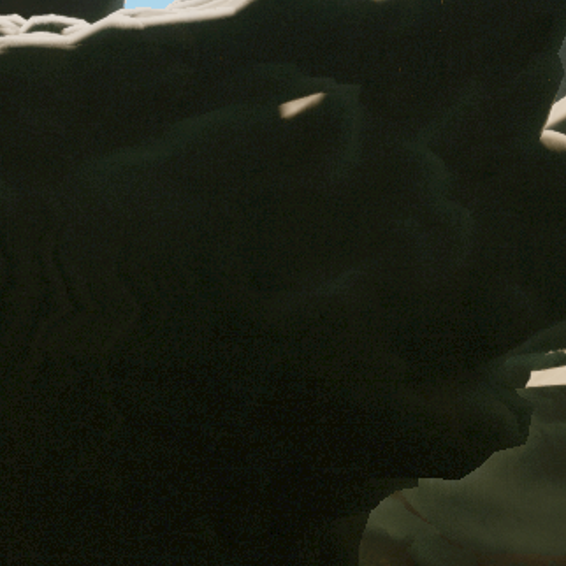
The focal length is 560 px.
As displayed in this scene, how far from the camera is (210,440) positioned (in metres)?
7.29

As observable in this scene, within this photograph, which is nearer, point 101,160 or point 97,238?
point 101,160

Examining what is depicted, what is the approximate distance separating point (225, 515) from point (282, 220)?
4122 millimetres

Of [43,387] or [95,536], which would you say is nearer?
[95,536]

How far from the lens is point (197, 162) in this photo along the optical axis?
671 centimetres

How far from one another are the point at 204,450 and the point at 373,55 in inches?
235

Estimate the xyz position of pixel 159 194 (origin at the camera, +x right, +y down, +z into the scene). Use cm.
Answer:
(-167, -119, 723)

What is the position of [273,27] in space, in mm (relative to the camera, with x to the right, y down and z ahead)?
(-176, -3872, 8296)

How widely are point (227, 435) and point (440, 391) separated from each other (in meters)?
2.78

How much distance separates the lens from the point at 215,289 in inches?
284

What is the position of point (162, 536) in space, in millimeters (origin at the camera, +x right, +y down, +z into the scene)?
(-1626, 3298, 7475)

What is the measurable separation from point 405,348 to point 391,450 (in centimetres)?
144

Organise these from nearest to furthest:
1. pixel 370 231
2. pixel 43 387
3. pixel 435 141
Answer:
pixel 370 231
pixel 43 387
pixel 435 141

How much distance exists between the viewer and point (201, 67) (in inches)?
322

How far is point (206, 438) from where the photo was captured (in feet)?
23.9

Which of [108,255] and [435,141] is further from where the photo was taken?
[435,141]

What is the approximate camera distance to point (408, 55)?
8011 millimetres

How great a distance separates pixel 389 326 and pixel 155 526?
4089 mm

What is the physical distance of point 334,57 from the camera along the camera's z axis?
827 cm

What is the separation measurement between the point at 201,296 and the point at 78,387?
247 cm

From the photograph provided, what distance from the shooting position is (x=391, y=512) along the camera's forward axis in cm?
3142

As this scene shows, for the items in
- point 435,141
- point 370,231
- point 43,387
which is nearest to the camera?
point 370,231

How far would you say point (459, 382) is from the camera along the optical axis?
26.6 ft
